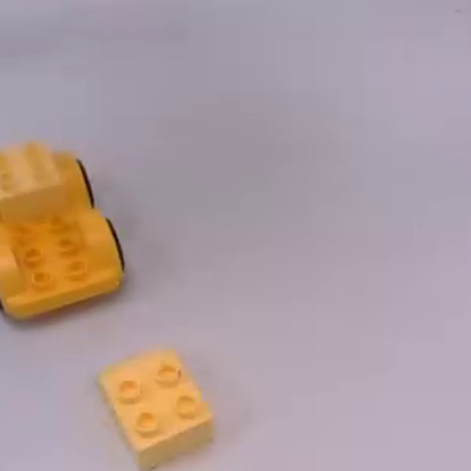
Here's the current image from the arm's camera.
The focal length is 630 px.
Exceeds 6 centimetres in width: the small yellow studded brick at x=162, y=414? (Y/N) N
